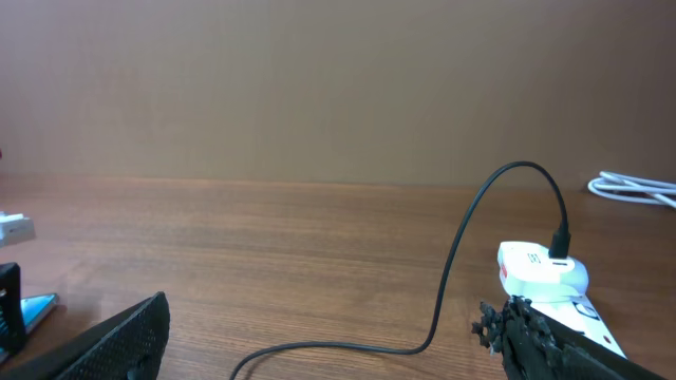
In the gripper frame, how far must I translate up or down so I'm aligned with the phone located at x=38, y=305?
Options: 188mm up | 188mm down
188mm down

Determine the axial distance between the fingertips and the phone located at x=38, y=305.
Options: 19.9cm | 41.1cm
19.9cm

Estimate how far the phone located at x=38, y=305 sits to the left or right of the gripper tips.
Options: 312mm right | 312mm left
312mm left

